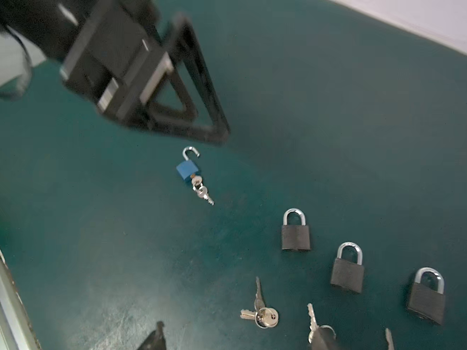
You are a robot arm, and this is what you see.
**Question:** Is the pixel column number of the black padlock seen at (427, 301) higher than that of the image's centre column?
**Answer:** yes

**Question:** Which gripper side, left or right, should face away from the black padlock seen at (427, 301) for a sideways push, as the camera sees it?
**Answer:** left

